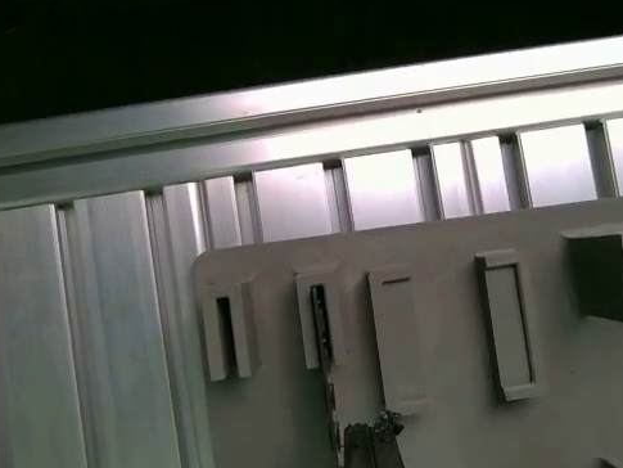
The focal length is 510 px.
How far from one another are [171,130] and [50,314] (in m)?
0.095

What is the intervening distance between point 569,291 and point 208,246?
0.156 m

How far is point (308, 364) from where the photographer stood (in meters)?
0.191

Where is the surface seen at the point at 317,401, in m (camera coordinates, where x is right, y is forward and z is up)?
(0.003, 0.214, -0.070)

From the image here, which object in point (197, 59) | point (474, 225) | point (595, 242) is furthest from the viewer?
point (197, 59)

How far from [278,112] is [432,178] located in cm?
7.4

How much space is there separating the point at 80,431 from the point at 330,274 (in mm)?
130

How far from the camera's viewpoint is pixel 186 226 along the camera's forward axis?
0.732ft

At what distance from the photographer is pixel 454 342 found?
21.3 centimetres

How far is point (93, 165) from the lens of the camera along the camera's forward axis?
226 mm

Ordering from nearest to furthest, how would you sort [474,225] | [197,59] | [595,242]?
[595,242] → [474,225] → [197,59]

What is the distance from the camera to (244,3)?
3.265 feet

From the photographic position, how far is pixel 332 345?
192mm

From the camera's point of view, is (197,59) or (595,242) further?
(197,59)

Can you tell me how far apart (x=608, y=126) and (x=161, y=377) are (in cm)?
22.6

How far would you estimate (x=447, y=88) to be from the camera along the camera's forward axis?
0.732ft

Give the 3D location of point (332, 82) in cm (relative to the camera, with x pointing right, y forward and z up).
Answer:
(0.9, 22.4, 6.7)

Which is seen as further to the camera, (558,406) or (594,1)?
(594,1)

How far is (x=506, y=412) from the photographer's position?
0.211 m

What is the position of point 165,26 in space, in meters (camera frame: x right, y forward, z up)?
(-0.285, 0.993, 0.404)

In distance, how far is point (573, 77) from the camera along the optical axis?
0.736ft

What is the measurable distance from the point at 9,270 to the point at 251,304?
10.7cm

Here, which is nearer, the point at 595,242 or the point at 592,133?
the point at 595,242
